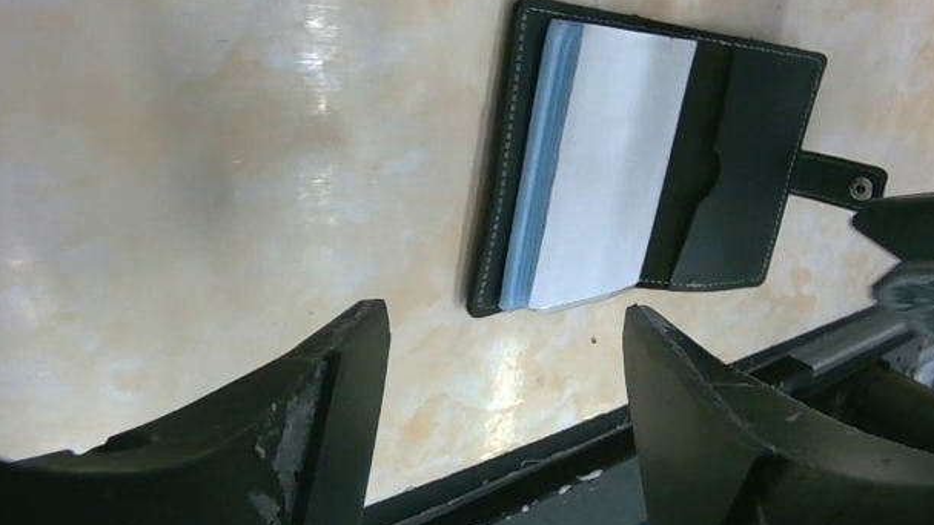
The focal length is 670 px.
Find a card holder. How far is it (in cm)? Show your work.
Location: (741, 163)
Endpoints: (668, 289), (708, 32)
Span in the image = √((708 - 668)² + (289 - 32)²) = 260 px
Real span ≈ 10.2 cm
Depth = focal length × real span / span in the image = 670 × 10.2 / 260 = 26.3 cm
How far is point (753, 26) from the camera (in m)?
0.268
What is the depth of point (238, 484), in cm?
6.7
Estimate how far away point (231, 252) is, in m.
0.171
